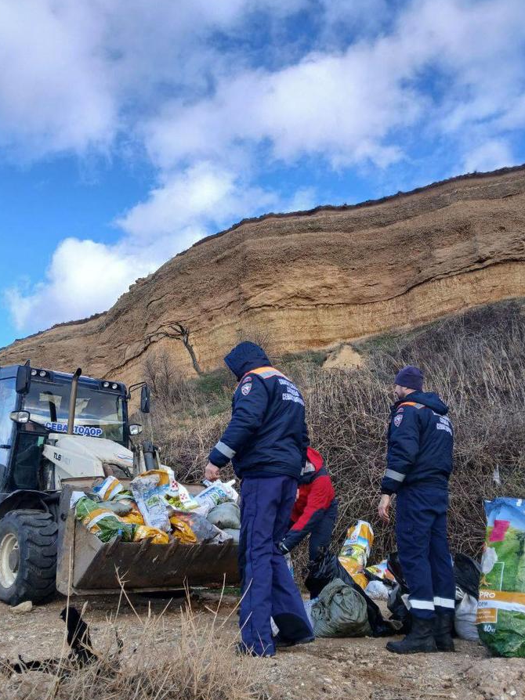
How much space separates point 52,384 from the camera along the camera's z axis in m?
6.80

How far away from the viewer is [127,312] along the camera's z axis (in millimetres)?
30540

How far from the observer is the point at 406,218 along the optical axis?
87.0 feet

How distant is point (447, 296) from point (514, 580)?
20339 mm

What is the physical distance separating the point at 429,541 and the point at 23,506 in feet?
12.0

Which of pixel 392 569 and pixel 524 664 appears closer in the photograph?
pixel 524 664

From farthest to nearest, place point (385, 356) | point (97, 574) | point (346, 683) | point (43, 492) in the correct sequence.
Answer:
point (385, 356)
point (43, 492)
point (97, 574)
point (346, 683)

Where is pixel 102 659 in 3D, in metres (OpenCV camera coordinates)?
(-0.59, 1.13, 2.33)

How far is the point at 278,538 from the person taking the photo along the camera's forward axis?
13.5 ft

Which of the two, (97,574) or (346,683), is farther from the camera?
(97,574)

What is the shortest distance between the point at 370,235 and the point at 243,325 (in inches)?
252

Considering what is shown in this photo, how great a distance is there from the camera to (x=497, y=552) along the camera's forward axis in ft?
12.9

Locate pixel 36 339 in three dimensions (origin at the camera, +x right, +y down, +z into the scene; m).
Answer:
(-12.23, -0.58, 34.80)

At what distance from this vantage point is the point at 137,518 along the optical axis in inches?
197

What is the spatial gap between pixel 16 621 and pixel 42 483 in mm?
1696

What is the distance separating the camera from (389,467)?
4391 millimetres

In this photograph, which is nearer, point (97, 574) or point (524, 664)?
point (524, 664)

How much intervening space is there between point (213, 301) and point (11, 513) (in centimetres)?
2157

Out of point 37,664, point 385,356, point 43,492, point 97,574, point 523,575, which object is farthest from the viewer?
point 385,356

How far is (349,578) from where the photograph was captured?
15.3 ft

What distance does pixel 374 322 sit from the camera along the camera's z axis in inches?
981

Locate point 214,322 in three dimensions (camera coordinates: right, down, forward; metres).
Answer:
(-1.98, -1.11, 26.54)

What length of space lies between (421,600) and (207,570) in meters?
1.80
